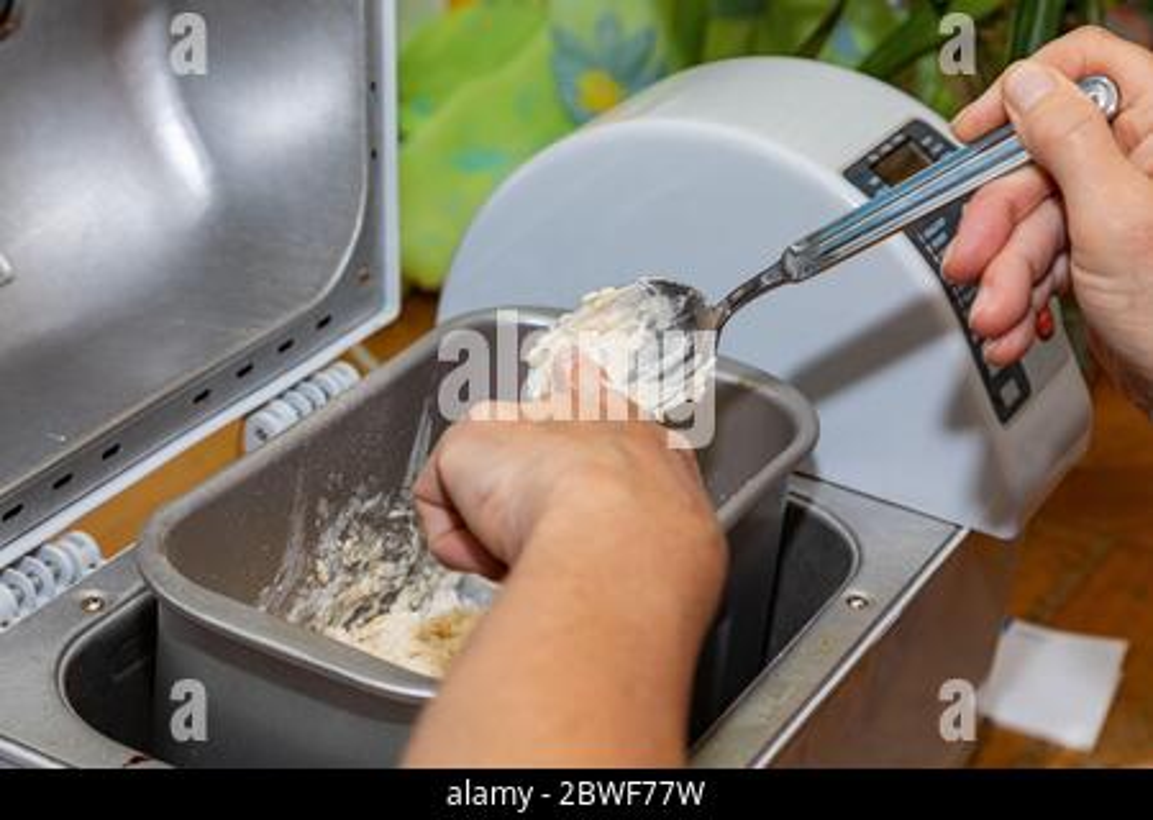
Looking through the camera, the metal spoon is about 998mm away.
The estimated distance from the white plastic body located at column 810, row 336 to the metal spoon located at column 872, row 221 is 94mm.
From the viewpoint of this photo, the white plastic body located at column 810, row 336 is 1083mm away.
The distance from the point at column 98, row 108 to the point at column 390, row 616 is 221mm.
